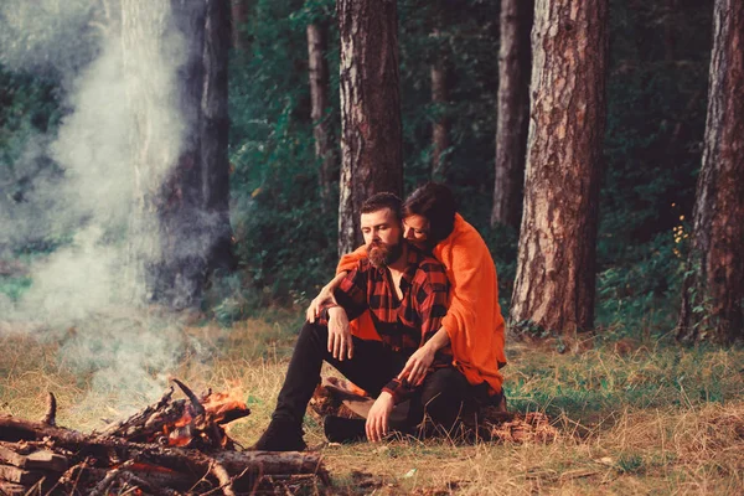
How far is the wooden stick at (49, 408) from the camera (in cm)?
407.8
